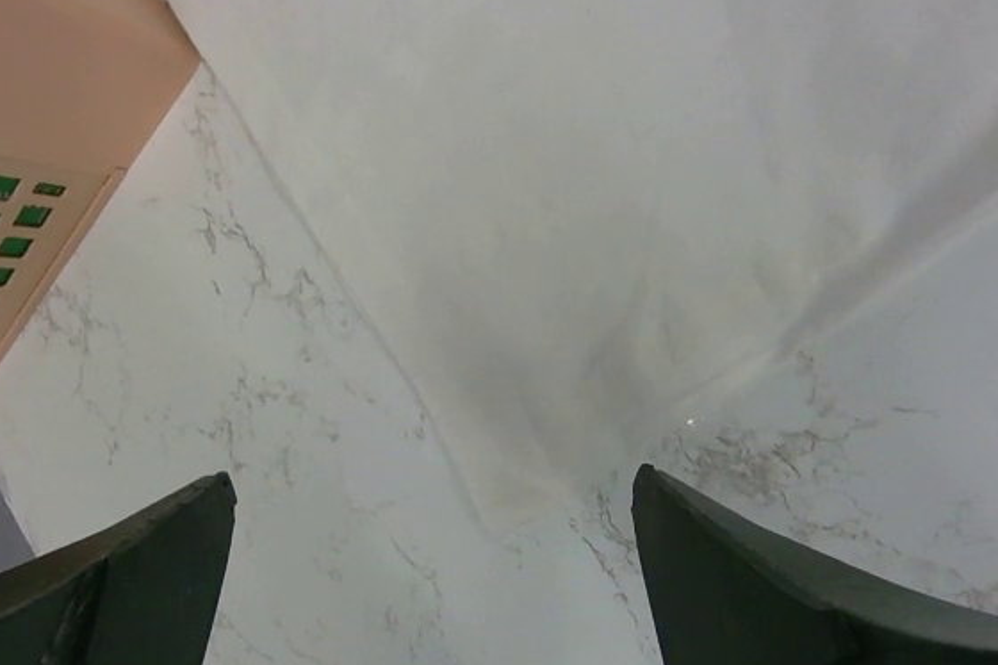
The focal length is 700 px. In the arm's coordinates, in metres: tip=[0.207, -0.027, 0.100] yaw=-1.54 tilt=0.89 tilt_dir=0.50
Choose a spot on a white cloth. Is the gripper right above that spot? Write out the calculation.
White cloth: at (592, 189)
Where the gripper would land: (573, 423)
Offset right in the picture: about 0.004 m
Offset up in the picture: about 0.075 m
Picture right, in the arm's axes = (cos(yaw), sin(yaw)) = (cos(-1.54), sin(-1.54)) = (0.031, -1.000)
Picture up, in the arm's axes = (-sin(yaw), cos(yaw)) = (1.000, 0.031)
Move = offset right * picture right + offset up * picture up = 0.004 * (0.031, -1.000) + 0.075 * (1.000, 0.031) = (0.075, -0.002) m
Goal = tip + move = (0.207, -0.027) + (0.075, -0.002) = (0.282, -0.029) m
Length of the move = sqrt(0.075^2 + (-0.002)^2) = 0.075 m
Lined up (within 0.02 m)? 0.075 >= 0.02, so no
